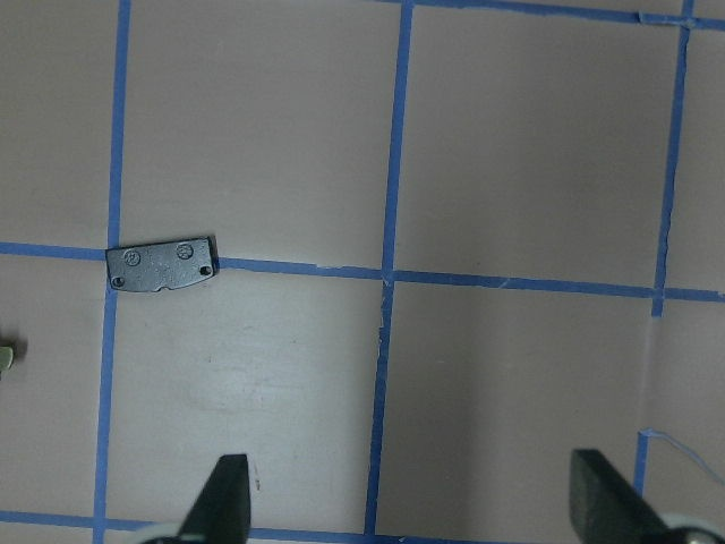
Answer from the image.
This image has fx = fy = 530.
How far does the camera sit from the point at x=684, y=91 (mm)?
462 mm
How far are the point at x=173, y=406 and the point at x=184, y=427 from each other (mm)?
21 mm
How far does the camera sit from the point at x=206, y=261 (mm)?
450 mm
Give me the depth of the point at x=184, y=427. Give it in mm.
466 mm
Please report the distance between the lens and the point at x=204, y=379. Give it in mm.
464 mm
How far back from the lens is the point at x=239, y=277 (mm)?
461 mm
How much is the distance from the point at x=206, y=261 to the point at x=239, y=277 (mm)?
31 mm
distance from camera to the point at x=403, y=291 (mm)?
465 mm
